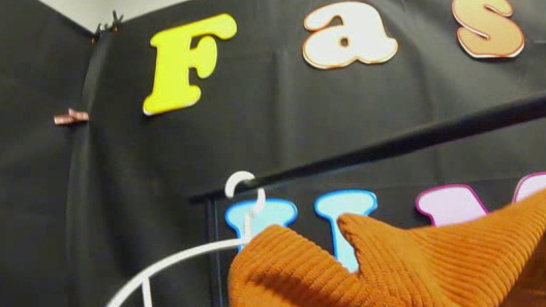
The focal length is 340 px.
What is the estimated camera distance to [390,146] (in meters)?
0.246

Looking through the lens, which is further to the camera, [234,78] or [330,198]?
[234,78]

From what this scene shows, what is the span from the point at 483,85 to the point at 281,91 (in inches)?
19.56

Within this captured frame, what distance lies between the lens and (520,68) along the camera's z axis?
2.084 ft

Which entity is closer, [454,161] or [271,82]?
[454,161]

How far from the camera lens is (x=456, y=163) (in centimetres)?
62.0

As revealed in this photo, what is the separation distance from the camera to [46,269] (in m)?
0.709

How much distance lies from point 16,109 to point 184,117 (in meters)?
0.540

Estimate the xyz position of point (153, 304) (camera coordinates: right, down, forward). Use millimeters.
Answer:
(-305, 429, 716)

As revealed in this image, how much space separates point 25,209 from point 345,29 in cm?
104.0

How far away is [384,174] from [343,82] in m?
0.270

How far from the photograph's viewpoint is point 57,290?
0.711 metres

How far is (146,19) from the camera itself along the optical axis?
111.8 cm

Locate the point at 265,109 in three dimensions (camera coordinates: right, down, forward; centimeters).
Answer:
(-1.9, -12.3, 79.7)

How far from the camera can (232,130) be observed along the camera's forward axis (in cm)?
80.2

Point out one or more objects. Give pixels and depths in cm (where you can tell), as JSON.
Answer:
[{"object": "dark rail", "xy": [445, 133], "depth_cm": 21.5}, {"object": "orange knit sweater", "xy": [383, 294]}]

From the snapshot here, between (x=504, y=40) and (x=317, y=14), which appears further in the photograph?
(x=317, y=14)

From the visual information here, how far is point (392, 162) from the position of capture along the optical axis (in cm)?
66.5
